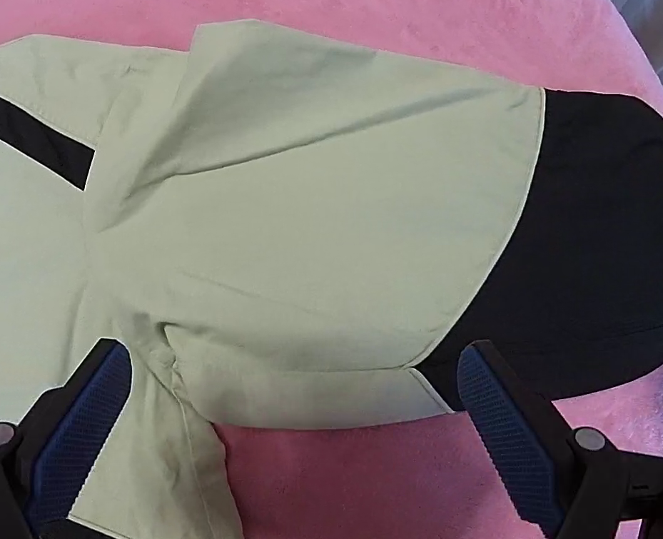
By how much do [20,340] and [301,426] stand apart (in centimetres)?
15.5

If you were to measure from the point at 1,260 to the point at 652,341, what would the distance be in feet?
1.25

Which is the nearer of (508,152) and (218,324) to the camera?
(218,324)

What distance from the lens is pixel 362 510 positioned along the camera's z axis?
0.636 feet

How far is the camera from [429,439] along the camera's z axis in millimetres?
201

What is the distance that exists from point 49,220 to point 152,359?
0.323 ft

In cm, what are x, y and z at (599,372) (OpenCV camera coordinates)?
(14.8, 5.9, 20.6)

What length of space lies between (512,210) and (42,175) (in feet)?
0.86

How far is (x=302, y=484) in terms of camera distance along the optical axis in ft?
0.64

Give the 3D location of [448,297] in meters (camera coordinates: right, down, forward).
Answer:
(0.056, 0.014, 0.207)

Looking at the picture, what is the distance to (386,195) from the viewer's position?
8.47 inches

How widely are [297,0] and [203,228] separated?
6.41 inches

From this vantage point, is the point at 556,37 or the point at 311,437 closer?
the point at 311,437

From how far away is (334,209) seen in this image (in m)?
0.21

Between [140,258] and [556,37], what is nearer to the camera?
[140,258]

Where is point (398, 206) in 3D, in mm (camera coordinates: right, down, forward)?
(33, -30, 214)

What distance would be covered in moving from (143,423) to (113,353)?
0.11m

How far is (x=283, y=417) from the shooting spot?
0.18 m

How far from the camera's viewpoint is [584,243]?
0.704ft

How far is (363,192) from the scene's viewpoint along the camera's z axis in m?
0.21

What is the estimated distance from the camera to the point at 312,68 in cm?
21.3
